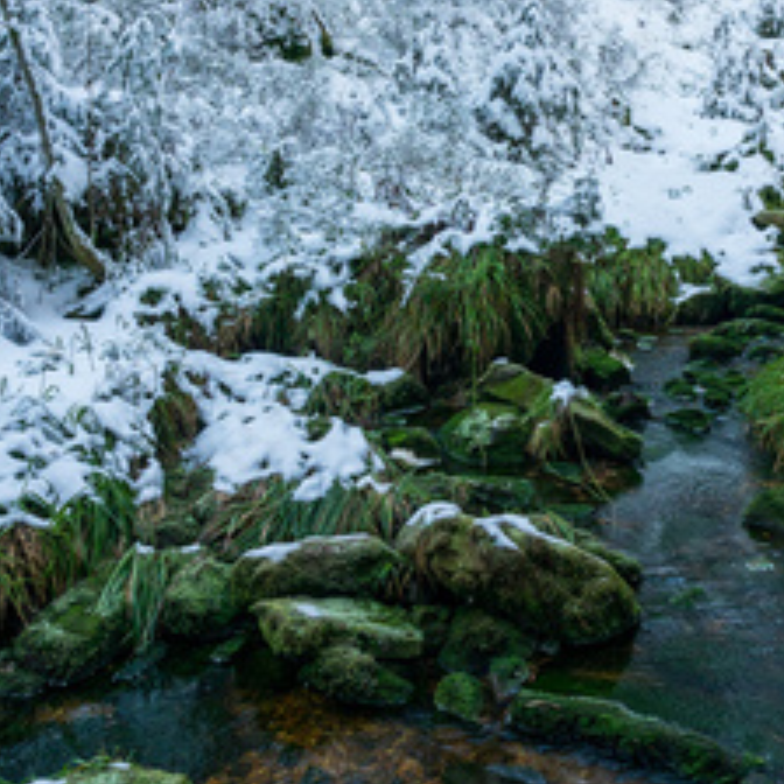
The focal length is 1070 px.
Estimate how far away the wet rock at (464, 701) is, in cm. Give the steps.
Opposite edges: (433, 697), (486, 697)
True span ≈ 22.9 cm
Apparent span = 486 - 433 = 53 px
Depth = focal length * true span / apparent span = 1070 * 22.9 / 53 = 462.3 cm
